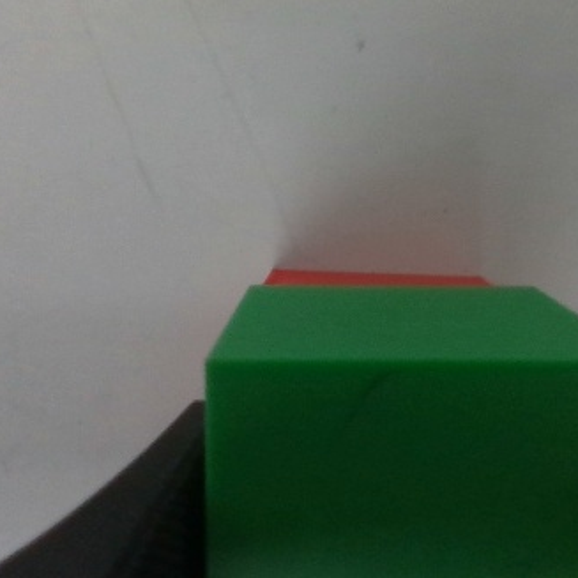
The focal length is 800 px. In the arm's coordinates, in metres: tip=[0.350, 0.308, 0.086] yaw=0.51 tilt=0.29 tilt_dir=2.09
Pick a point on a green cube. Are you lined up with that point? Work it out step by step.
Green cube: pixel (423, 428)
Spot straight below the gripper: (404, 471)
Offset right in the picture ≈ 0.001 m
Offset up in the picture ≈ 0.012 m
Picture right, in the arm's axes = (cos(yaw), sin(yaw)) = (cos(0.51), sin(0.51)) = (0.873, 0.488)
Picture up, in the arm's axes = (-sin(yaw), cos(yaw)) = (-0.488, 0.873)
Move = offset right × picture right + offset up × picture up = 0.001 × (0.873, 0.488) + 0.012 × (-0.488, 0.873) = (-0.005, 0.011) m
New position = tip + move = (0.350, 0.308) + (-0.005, 0.011) = (0.345, 0.319) m
Length of the move = √((-0.005)² + 0.011²) = 0.012 m
Lined up (within 0.02 m)? 0.012 < 0.02, so yes
